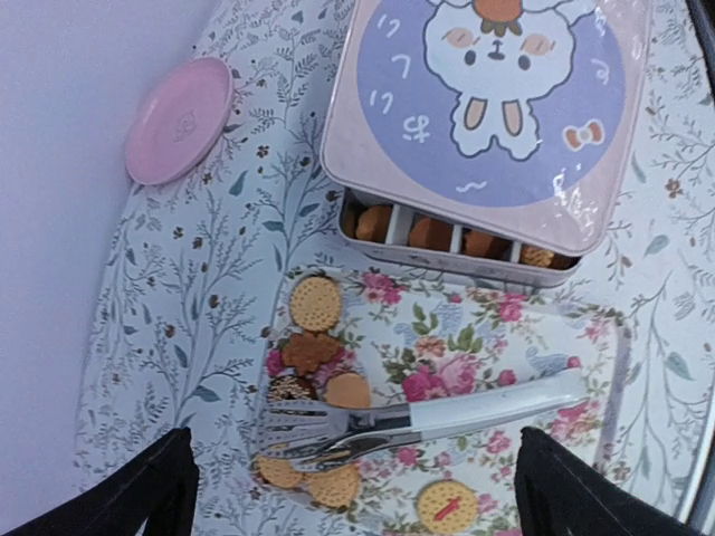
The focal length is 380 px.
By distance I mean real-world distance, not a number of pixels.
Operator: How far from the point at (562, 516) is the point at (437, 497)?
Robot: 22.3 cm.
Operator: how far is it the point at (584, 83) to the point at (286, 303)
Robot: 29.2 cm.
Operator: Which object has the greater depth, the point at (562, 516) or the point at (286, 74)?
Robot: The point at (286, 74).
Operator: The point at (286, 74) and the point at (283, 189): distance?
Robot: 16.0 cm.
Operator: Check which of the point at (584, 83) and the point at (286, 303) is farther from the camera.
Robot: The point at (286, 303).
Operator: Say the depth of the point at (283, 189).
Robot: 38.0 cm.
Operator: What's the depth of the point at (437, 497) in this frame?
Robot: 25.3 cm.
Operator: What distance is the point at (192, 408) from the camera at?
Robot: 36.3 cm.
